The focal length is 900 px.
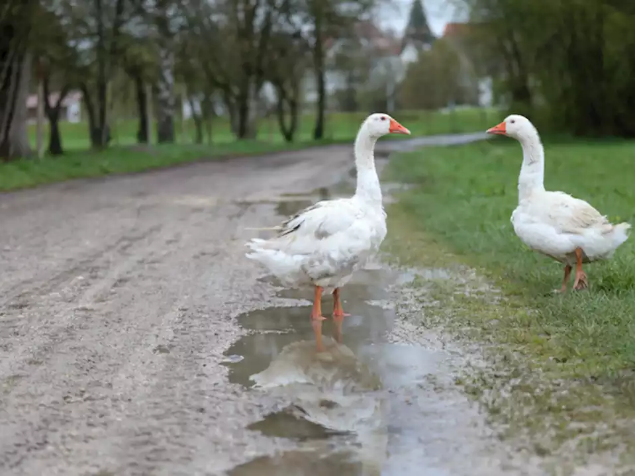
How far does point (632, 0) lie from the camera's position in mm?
40794

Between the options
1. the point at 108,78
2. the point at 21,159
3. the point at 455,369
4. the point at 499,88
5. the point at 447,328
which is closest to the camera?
the point at 455,369

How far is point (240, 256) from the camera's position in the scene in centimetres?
1065

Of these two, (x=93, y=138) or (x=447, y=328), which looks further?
(x=93, y=138)

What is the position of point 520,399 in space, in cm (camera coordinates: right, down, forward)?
(121, 96, 527)

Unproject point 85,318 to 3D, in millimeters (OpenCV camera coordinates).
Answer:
(-1953, 681, 7645)

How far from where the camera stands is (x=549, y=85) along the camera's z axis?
45349 millimetres

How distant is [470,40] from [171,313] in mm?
45455

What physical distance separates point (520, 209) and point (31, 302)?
4.56 m

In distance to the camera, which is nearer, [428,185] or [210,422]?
[210,422]

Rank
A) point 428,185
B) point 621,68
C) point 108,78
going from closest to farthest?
point 428,185
point 108,78
point 621,68

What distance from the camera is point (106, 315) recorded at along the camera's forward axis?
7760 mm

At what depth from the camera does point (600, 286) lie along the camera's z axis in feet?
26.4

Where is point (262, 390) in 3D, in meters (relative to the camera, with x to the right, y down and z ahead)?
(-0.34, 0.96, 5.63)

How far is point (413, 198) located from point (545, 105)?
32.7 metres

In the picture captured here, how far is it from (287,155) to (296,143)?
351 inches

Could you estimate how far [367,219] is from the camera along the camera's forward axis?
745 centimetres

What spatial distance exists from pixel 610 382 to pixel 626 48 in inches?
1504

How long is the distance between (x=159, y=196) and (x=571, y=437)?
1441 cm

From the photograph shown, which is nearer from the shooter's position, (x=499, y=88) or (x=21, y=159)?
(x=21, y=159)

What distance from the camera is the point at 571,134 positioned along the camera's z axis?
147ft

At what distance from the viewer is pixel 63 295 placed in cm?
857

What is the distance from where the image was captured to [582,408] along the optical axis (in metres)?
5.08
